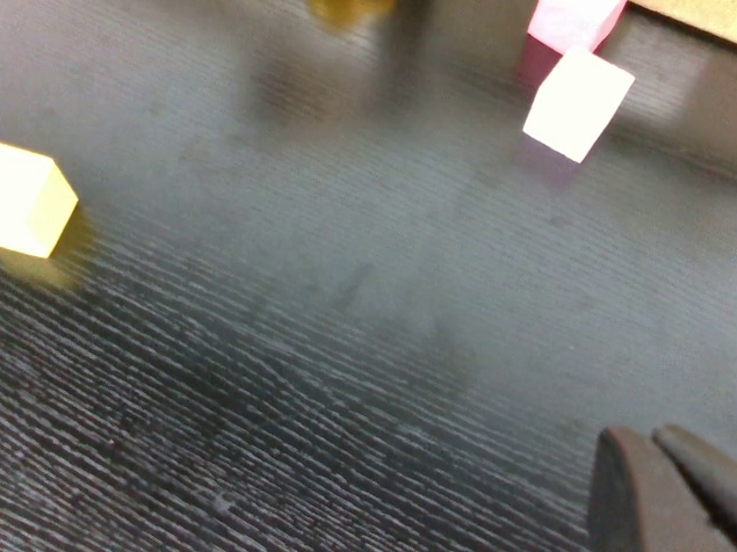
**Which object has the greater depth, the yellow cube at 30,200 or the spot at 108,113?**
It's the spot at 108,113.

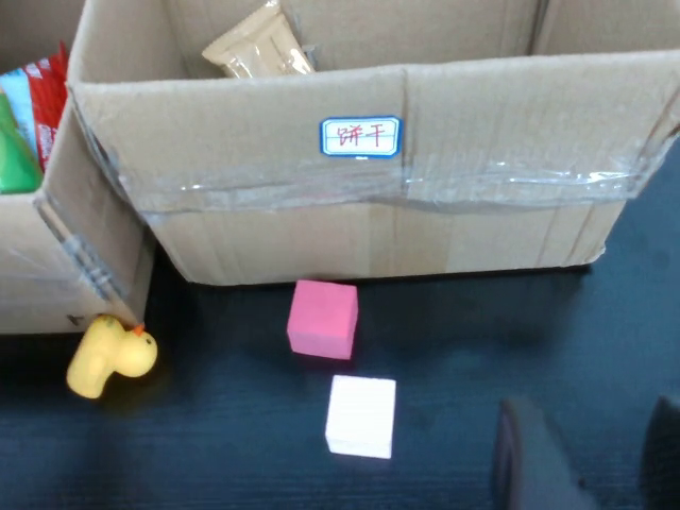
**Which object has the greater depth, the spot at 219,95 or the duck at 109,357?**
It's the duck at 109,357.

